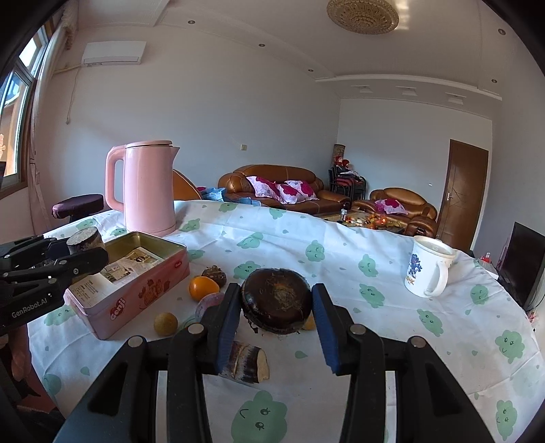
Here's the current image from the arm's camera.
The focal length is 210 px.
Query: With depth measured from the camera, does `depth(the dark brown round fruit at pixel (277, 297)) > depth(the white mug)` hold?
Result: no
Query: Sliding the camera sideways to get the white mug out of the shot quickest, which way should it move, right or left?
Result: left
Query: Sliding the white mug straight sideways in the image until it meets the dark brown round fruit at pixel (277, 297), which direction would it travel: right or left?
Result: left
